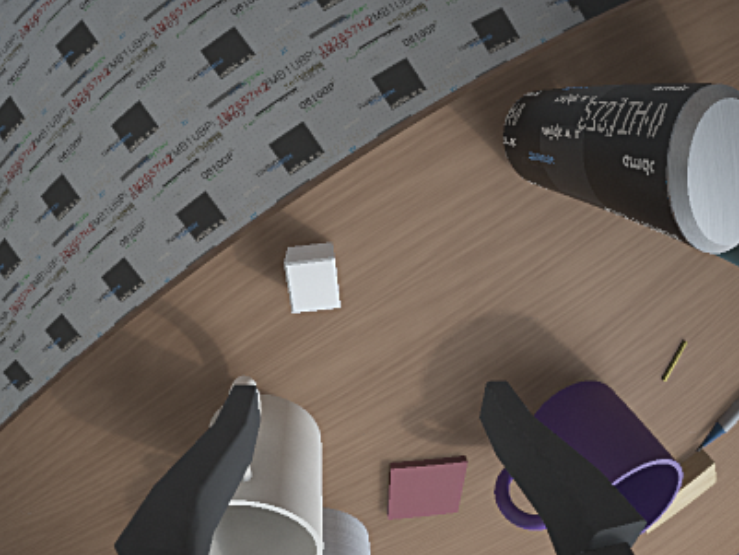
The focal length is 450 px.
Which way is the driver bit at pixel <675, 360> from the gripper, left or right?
Right
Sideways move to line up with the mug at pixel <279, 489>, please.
Left 3.9 cm
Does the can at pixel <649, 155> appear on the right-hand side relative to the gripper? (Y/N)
Y
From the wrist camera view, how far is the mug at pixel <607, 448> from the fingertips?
Approximately 17.0 cm
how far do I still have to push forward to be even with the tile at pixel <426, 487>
Approximately 10.2 cm
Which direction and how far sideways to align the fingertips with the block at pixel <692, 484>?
Right 32.2 cm
